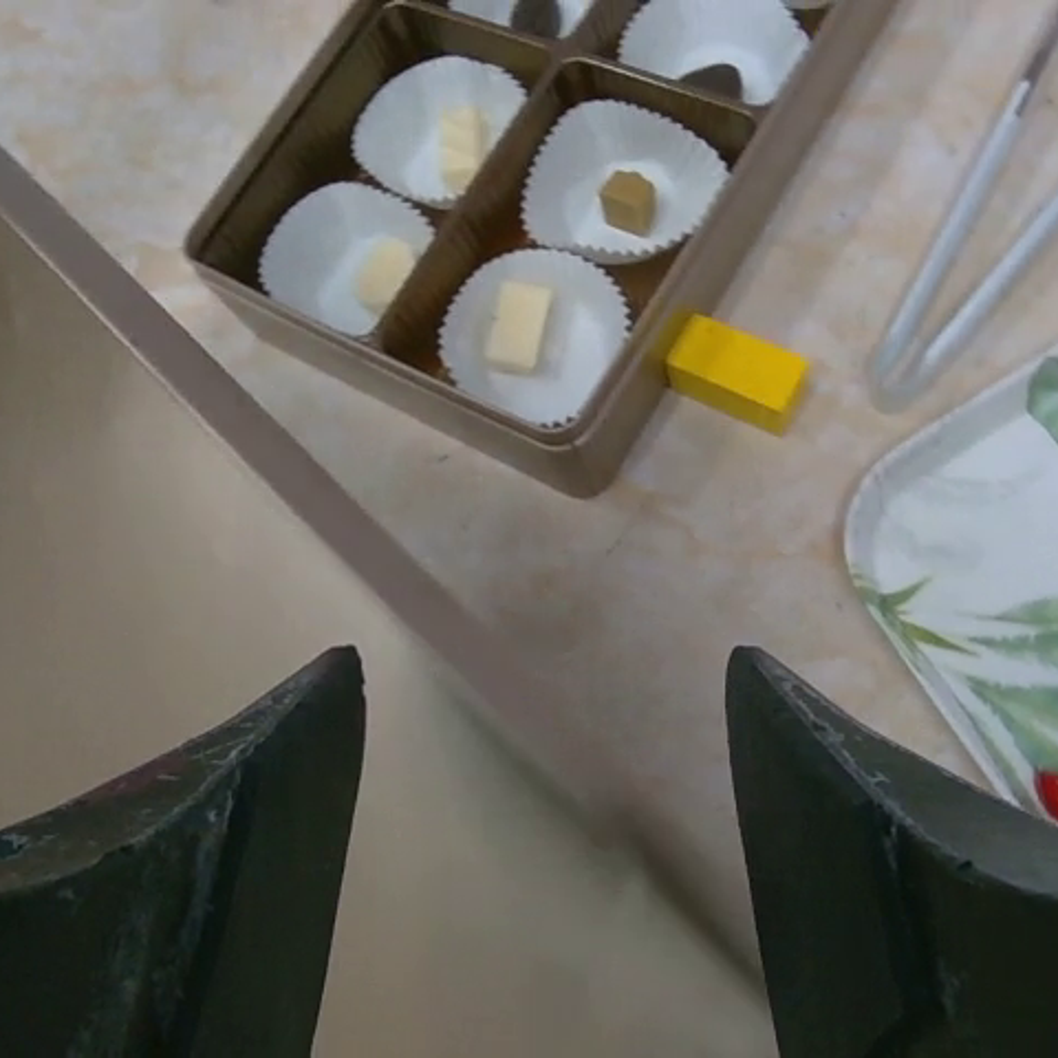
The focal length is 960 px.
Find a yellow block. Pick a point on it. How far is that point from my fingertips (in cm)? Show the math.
Where the fingertips would meet: pixel (546, 667), depth ~ 14.9 cm
Yellow block: pixel (737, 373), depth ~ 36.7 cm
Forward = object depth - fingertip depth = 36.7 - 14.9 = 21.8 cm
Right of the fingertips ~ 6.8 cm
Down from the fingertips ~ -8.3 cm
Total distance = sqrt(forward**2 + right**2 + down**2) = sqrt(21.8**2 + 6.8**2 + (-8.3)**2) = 24.3 cm
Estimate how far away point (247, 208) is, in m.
0.414
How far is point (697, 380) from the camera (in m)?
0.375
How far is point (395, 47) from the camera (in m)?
0.442
